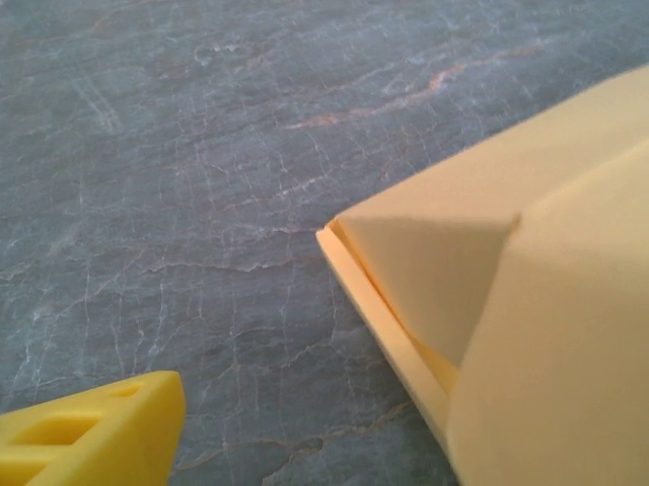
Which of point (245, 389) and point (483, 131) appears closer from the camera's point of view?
point (245, 389)

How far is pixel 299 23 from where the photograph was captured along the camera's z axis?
31.8cm

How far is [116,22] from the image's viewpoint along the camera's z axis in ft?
1.215

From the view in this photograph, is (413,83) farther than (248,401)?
Yes

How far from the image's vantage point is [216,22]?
34.1cm

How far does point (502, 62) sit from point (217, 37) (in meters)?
0.220

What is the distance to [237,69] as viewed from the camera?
294 mm

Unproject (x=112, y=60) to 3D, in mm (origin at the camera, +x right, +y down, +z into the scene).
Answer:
(-174, -154, 331)

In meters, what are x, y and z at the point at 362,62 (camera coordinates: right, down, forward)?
(0.030, -0.126, 0.276)

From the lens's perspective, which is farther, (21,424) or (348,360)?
(348,360)

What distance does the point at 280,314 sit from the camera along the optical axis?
177mm

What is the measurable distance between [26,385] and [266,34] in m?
0.284

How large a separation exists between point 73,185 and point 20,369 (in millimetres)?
116

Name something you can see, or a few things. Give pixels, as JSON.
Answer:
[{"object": "paper box", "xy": [527, 304]}]

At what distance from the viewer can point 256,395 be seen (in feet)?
0.519

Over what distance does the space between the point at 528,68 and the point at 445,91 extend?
55mm

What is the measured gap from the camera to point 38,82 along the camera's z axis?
0.327 meters

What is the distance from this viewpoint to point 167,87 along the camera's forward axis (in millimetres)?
294
